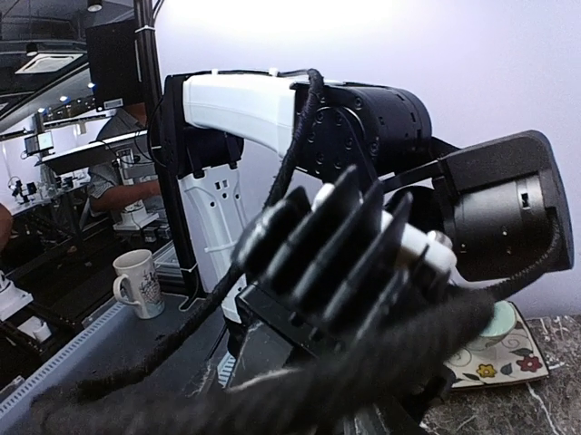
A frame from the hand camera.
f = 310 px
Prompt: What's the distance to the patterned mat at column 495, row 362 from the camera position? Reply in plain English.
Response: The z-distance from the camera to the patterned mat at column 495, row 362 is 37.9 cm.

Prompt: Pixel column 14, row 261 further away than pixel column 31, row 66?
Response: No.

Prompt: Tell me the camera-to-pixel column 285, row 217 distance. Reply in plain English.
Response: The camera is separated from pixel column 285, row 217 by 5.0 cm.

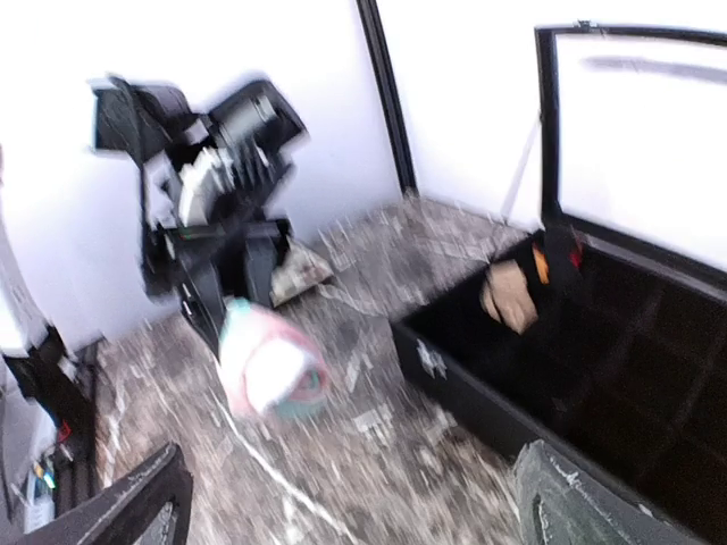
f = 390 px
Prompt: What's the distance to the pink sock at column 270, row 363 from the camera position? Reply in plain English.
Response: The z-distance from the camera to the pink sock at column 270, row 363 is 16.3 cm.

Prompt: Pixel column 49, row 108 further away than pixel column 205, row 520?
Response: Yes.

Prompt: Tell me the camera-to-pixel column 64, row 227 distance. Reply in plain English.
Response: The camera is separated from pixel column 64, row 227 by 54.5 cm.

